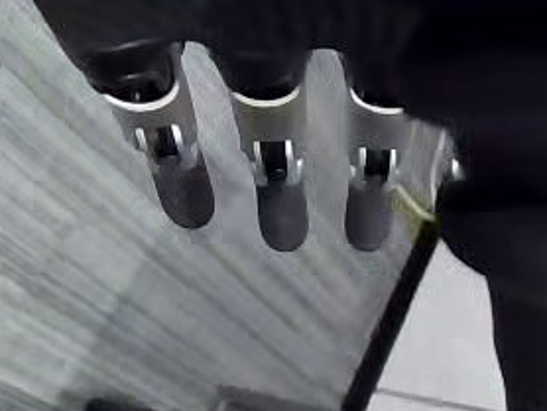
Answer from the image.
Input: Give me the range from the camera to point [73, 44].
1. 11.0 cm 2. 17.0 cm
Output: 1
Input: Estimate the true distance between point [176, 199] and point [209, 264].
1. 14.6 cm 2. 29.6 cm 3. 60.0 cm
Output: 3
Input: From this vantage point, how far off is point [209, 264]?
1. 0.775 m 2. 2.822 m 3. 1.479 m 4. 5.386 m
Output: 1
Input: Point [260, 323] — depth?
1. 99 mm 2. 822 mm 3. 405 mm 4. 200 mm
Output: 2
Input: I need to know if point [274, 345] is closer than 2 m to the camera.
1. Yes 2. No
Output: 1
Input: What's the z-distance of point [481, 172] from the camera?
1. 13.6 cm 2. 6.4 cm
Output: 2
